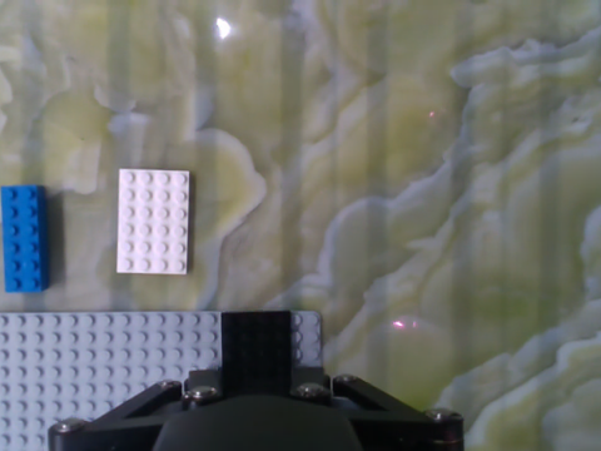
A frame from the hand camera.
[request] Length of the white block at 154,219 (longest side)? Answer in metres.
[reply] 0.048 metres
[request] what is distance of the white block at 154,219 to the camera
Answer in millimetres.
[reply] 259 millimetres
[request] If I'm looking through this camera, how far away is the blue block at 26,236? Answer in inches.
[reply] 9.9 inches
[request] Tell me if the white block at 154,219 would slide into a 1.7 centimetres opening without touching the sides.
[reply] No
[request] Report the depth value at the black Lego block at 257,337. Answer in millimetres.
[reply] 249 millimetres
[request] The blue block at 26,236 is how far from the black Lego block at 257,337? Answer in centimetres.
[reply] 11.2 centimetres
